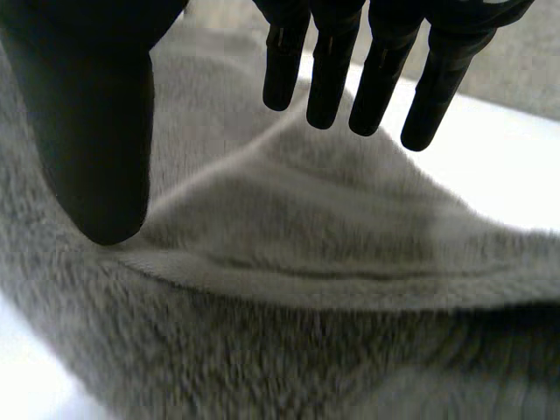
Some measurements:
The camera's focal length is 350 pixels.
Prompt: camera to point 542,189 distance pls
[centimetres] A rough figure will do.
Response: 31 centimetres

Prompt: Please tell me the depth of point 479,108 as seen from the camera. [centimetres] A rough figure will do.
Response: 48 centimetres

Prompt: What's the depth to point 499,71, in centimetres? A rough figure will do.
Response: 50 centimetres

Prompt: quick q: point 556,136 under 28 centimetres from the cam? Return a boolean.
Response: False

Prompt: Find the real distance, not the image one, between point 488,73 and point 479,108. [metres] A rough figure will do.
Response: 0.08 metres

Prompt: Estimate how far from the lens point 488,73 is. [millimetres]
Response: 511 millimetres

